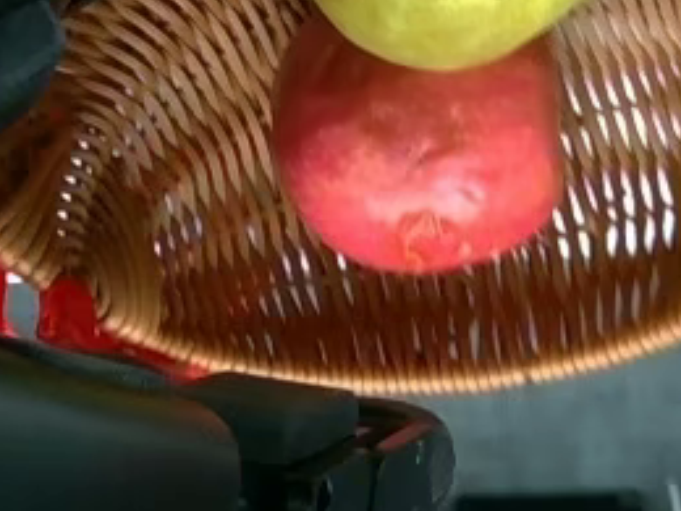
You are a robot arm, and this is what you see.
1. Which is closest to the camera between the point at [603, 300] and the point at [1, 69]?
the point at [1, 69]
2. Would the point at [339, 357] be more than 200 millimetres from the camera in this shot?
yes
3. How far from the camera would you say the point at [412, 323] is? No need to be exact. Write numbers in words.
two hundred sixty-one millimetres
